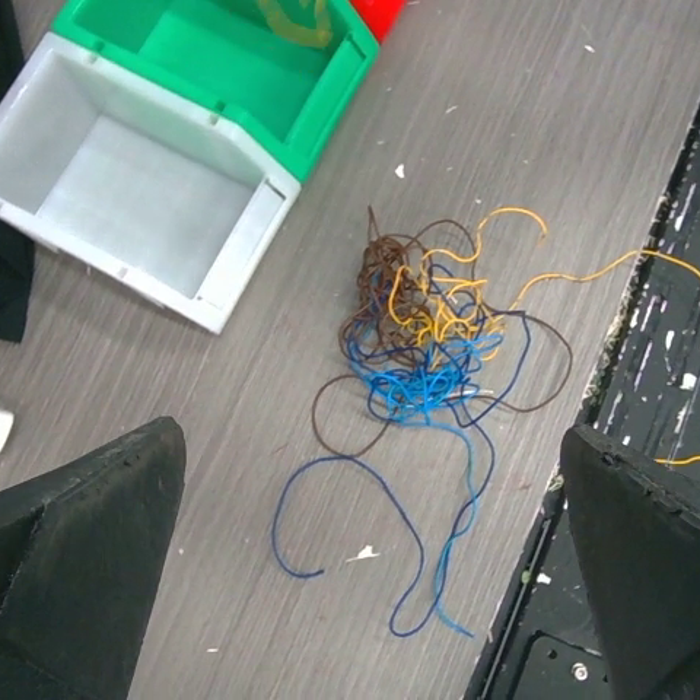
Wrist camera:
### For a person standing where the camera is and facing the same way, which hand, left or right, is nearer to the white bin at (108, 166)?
Left.

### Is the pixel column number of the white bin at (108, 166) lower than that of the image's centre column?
Yes.

